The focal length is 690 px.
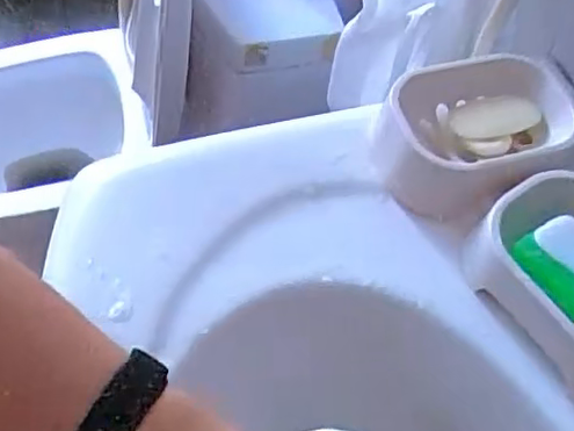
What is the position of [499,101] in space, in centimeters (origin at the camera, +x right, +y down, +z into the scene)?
(17.7, -9.6, 56.7)

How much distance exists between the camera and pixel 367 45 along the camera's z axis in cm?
73.2

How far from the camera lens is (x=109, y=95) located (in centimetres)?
119.0

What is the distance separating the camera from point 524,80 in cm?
55.6

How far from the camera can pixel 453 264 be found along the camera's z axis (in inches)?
20.63

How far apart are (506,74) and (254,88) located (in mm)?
483

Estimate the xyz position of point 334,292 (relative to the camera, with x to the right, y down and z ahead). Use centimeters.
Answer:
(3.5, 5.4, 52.2)

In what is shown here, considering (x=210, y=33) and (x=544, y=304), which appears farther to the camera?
(x=210, y=33)

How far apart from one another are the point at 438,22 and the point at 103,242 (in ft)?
1.289

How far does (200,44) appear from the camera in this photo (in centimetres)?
95.0

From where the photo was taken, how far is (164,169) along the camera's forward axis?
1.793 ft

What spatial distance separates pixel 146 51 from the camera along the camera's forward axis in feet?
3.409

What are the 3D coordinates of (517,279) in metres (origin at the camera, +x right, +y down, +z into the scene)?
(0.155, 0.041, 0.471)

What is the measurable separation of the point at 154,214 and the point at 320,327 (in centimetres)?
15.1

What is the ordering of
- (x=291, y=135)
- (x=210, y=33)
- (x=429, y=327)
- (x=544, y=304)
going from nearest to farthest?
(x=544, y=304) < (x=429, y=327) < (x=291, y=135) < (x=210, y=33)

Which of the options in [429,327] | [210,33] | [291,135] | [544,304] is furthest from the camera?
[210,33]

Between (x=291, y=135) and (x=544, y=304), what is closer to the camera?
(x=544, y=304)

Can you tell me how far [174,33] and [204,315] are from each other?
0.625 m

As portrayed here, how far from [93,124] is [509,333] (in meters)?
0.895

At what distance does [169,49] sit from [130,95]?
30.5 centimetres

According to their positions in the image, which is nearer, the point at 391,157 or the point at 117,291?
the point at 117,291

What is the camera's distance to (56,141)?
1.220 meters

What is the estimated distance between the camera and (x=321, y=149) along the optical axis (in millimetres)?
565
